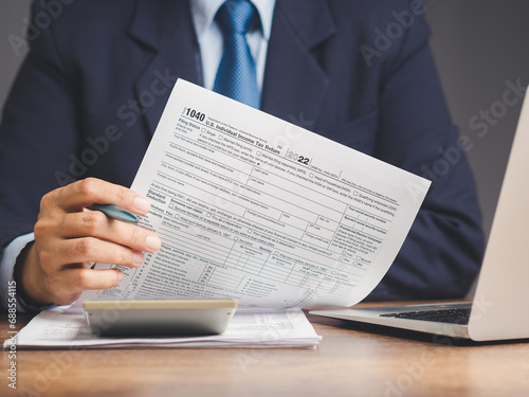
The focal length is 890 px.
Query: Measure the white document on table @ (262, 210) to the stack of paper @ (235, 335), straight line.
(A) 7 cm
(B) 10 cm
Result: B
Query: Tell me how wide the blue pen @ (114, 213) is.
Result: 1 cm
